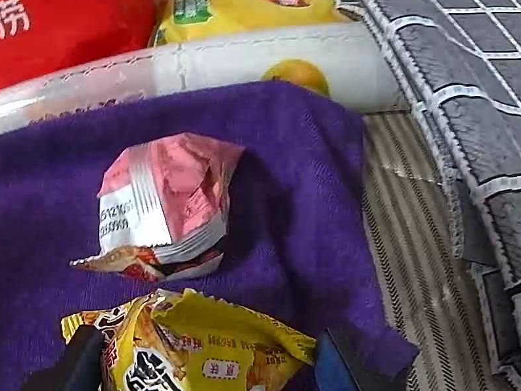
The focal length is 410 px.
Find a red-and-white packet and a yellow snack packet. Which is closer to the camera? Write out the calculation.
Red-and-white packet: pixel (163, 194), depth: about 14.9 cm
Yellow snack packet: pixel (192, 365), depth: about 8.9 cm
Compare the depths: 8.9 < 14.9
Closer: yellow snack packet
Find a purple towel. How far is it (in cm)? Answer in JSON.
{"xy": [10, 206], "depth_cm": 22.7}
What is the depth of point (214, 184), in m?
0.155
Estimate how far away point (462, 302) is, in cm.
15.4
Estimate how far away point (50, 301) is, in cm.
18.3
